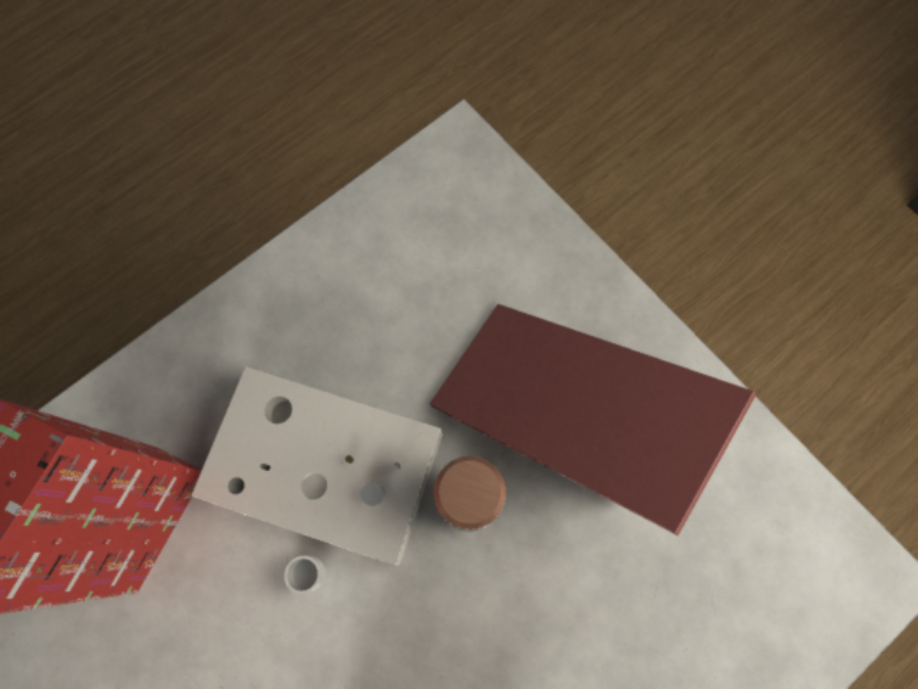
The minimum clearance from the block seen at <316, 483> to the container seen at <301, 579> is 1.7 cm.
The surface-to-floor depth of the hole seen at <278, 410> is 2.3 cm.
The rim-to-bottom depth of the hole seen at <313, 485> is 0.7 cm.
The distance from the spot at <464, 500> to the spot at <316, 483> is 16.7 cm.
